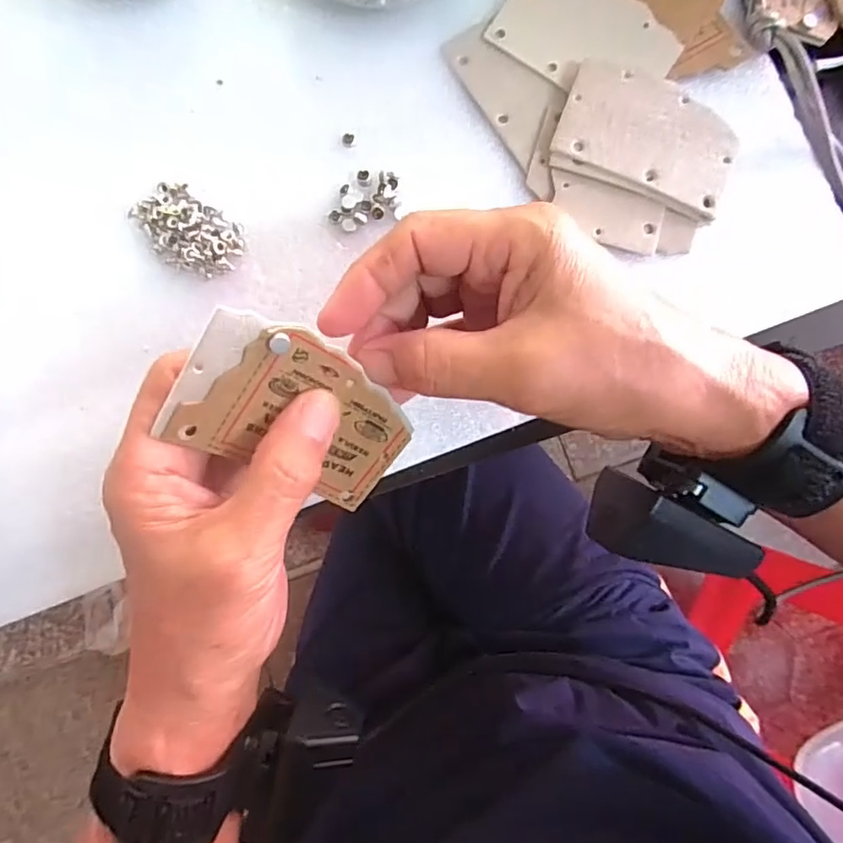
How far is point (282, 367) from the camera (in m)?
0.203
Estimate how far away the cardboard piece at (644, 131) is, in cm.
27.5
